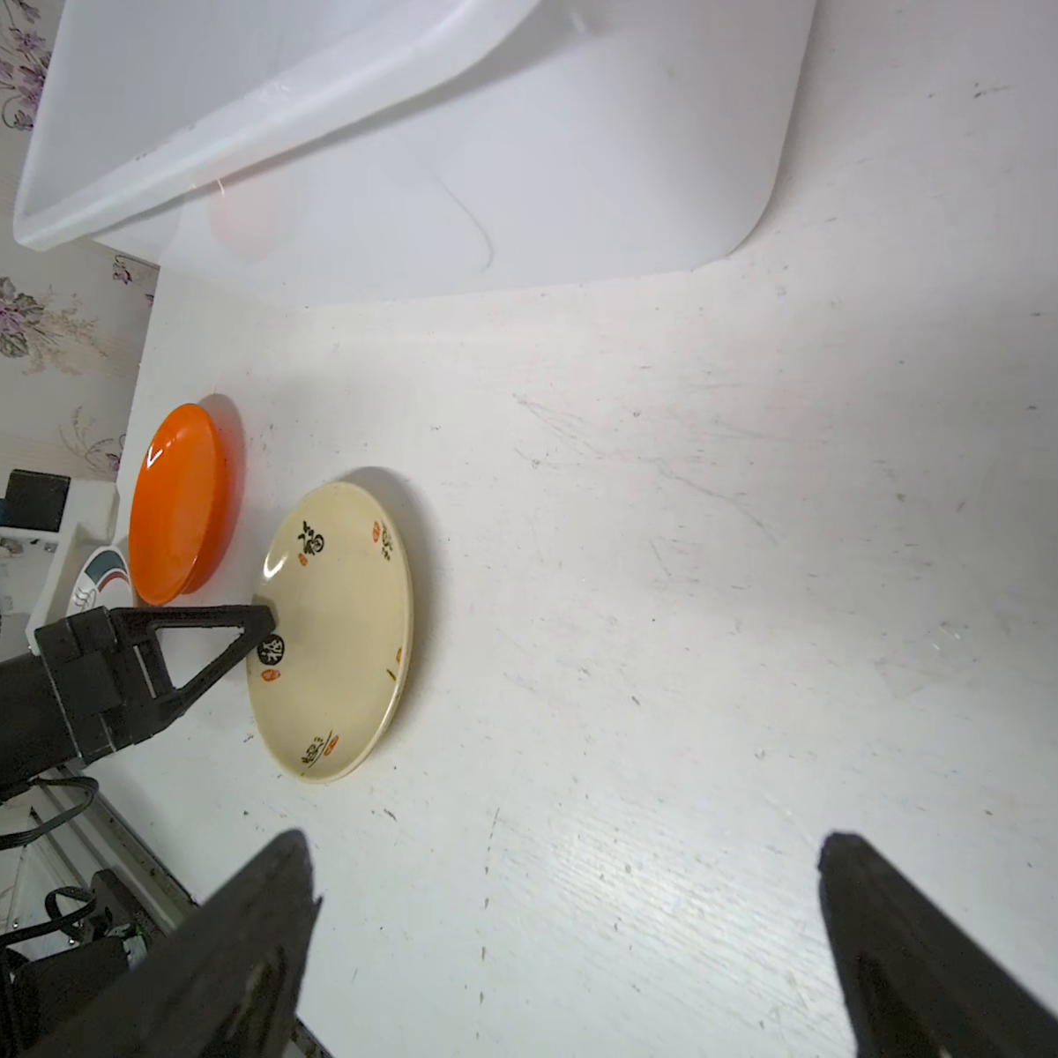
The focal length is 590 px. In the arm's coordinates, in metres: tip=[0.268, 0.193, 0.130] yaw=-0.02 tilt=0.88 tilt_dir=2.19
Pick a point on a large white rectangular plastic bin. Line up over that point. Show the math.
Large white rectangular plastic bin: at (499, 93)
Going straight down, the gripper lands at: (784, 759)
Offset right in the image ≈ -0.025 m
Offset up in the image ≈ 0.160 m
Image right, in the arm's axes = (cos(yaw), sin(yaw)) = (cos(-0.02), sin(-0.02)) = (1.000, -0.020)
Image up, in the arm's axes = (-sin(yaw), cos(yaw)) = (0.020, 1.000)
Move = offset right × image right + offset up × image up = -0.025 × (1.000, -0.020) + 0.160 × (0.020, 1.000) = (-0.022, 0.161) m
Target = tip + move = (0.268, 0.193) + (-0.022, 0.161) = (0.246, 0.354) m
Distance to move = √((-0.022)² + 0.161²) = 0.162 m
Lined up before the move (within 0.02 m)? 0.162 ≥ 0.02, so no
